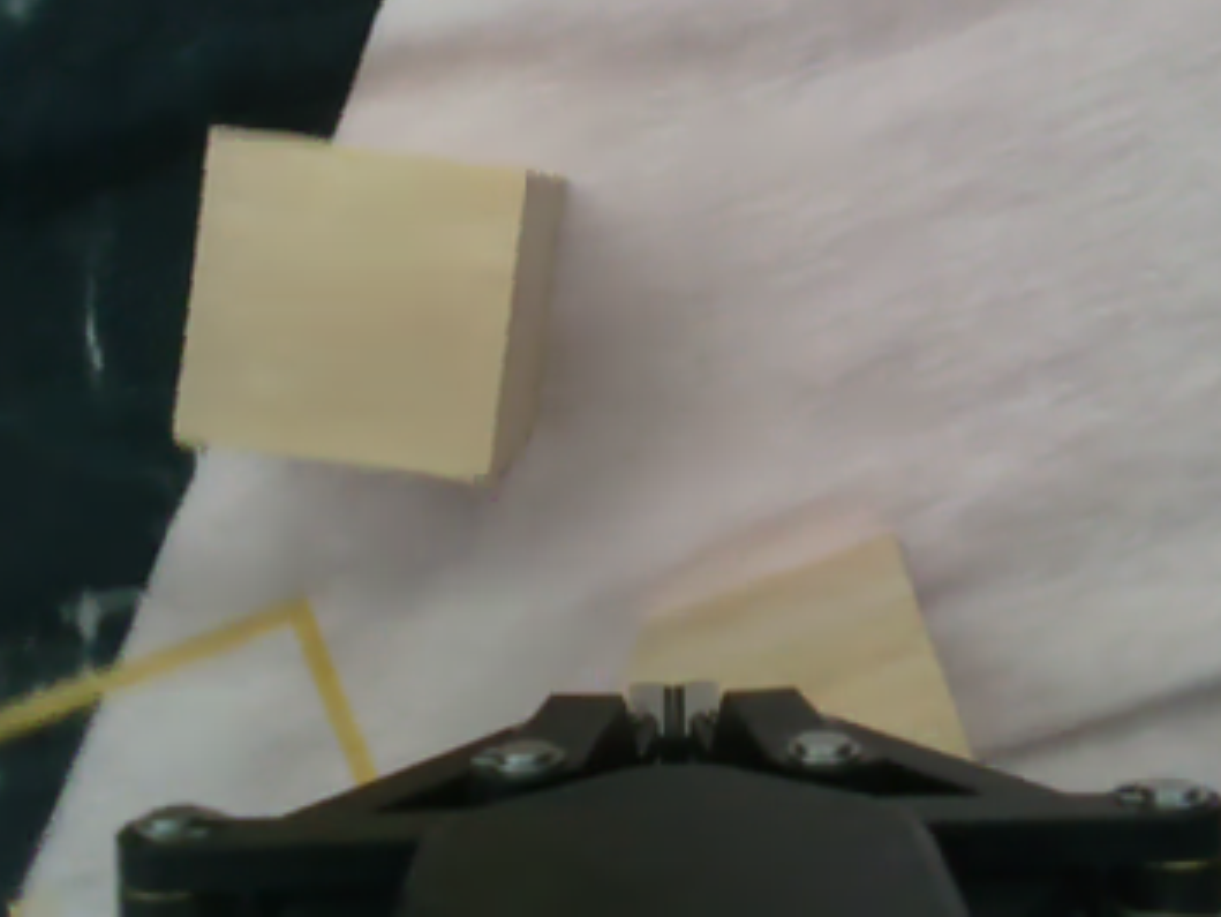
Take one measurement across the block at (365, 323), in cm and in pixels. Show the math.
Physical size ≈ 5.8 cm
Edge pixels: (347, 462), (389, 153)
Size in the image = sqrt((389 - 347)^2 + (462 - 153)^2) = 312 px
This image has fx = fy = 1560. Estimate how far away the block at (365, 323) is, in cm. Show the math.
Distance from the camera = focal length * physical size / size in the image = 1560 * 5.8 / 312 = 29.0 cm
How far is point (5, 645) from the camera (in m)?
0.358
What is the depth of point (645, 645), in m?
0.347
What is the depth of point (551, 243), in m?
0.335
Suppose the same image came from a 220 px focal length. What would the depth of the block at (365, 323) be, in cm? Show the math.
Distance from the camera = focal length * physical size / size in the image = 220 * 5.8 / 312 = 4.1 cm
